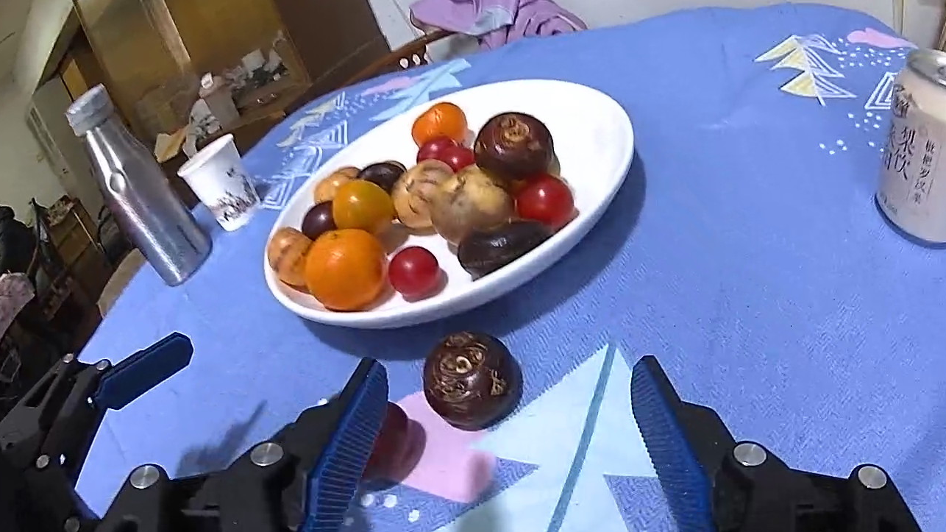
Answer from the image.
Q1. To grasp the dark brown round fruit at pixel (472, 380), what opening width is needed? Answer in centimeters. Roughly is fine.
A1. 4 cm

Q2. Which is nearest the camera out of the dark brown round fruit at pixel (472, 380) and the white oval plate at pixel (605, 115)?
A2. the dark brown round fruit

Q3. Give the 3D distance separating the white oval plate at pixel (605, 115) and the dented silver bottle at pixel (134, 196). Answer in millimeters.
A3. 424 mm

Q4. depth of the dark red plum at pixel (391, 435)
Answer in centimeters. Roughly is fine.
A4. 18 cm

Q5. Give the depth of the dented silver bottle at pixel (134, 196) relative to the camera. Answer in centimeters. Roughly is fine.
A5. 32 cm

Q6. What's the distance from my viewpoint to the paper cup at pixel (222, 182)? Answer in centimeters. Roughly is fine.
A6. 39 cm

